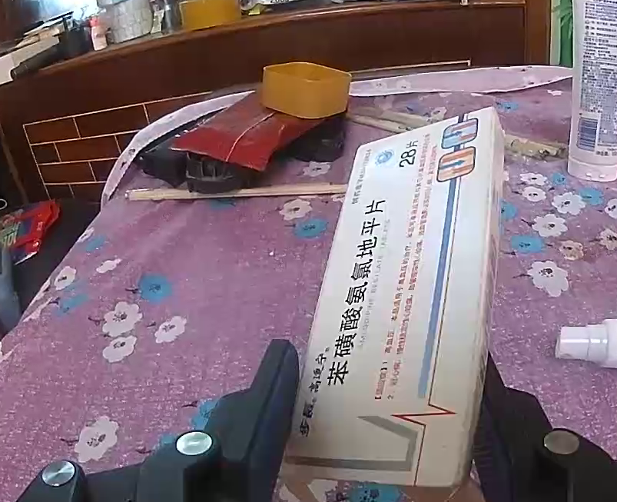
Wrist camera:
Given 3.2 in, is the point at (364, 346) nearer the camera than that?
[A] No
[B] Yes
A
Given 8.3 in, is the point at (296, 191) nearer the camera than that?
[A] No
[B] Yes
A
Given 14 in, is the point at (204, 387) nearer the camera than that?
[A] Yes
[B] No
A
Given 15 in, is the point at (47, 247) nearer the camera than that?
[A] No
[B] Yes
A
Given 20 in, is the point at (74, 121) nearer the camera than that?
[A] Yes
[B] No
B
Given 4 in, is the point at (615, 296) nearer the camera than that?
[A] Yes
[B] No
B
